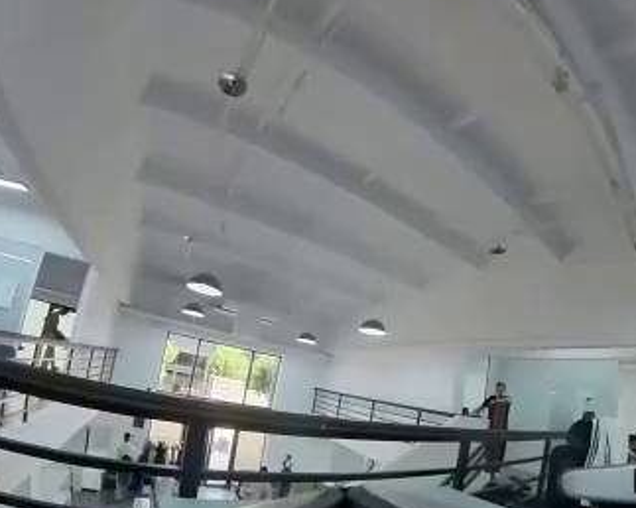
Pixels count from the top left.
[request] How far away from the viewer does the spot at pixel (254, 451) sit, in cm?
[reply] 631 cm
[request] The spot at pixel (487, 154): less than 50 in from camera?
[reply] nope
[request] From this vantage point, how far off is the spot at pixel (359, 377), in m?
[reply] 6.16 m
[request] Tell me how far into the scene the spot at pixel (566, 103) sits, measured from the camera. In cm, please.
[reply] 191 cm
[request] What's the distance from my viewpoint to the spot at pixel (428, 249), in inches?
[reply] 201 in
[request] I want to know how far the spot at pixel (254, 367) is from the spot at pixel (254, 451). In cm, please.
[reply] 230 cm
